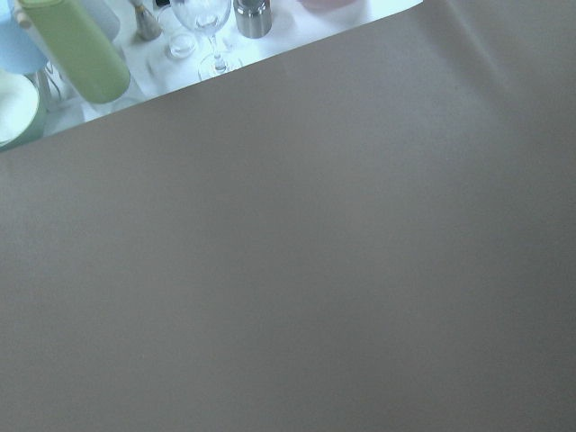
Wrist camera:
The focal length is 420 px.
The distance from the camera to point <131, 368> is 0.443 meters.
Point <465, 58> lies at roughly 0.561 meters from the camera.
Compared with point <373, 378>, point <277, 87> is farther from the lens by 0.132 meters.
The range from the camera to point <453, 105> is 0.537 meters.
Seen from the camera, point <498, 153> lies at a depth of 0.510 meters.
